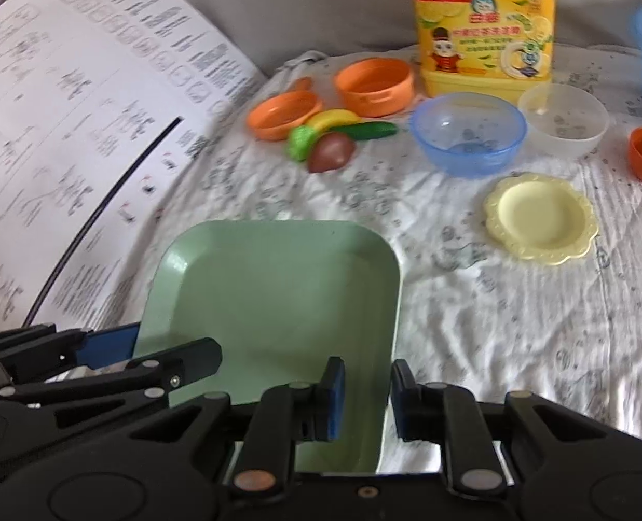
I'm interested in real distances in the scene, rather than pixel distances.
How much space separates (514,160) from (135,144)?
0.464 meters

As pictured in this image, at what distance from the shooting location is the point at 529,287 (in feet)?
0.825

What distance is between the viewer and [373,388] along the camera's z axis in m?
0.148

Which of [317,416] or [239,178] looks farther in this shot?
[239,178]

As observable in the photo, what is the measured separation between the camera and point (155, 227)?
46.0 cm

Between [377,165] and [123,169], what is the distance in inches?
12.94

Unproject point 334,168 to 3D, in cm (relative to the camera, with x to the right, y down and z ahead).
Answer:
(1.3, -9.2, 38.1)

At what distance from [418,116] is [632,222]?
0.716ft

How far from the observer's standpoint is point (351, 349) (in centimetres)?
16.2

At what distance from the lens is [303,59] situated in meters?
0.539

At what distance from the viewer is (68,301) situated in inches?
14.98

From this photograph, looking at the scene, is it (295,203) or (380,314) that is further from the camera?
(295,203)

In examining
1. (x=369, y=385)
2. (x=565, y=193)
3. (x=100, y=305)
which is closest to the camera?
(x=369, y=385)

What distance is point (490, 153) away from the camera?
0.279 metres

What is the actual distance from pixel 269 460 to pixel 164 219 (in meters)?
0.415

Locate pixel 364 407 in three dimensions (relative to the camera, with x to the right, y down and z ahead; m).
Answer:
(0.017, 0.059, 0.147)

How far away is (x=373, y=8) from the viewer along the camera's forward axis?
1.576 ft

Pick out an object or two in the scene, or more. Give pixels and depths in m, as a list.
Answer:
- yellow scalloped plate (542,220): 0.279 m
